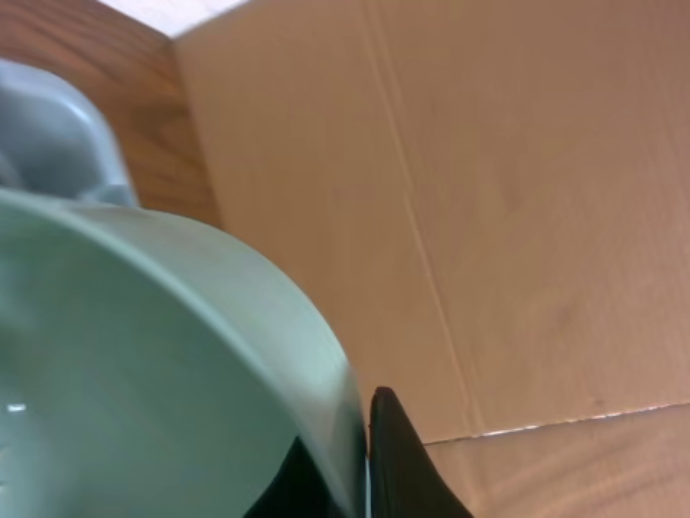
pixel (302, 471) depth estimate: 6.7 centimetres
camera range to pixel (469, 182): 35.8 centimetres
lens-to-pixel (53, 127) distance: 17.0 centimetres
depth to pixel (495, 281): 36.1 centimetres
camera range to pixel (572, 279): 34.3 centimetres
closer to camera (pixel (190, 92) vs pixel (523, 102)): pixel (523, 102)
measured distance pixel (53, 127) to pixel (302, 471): 16.4 centimetres
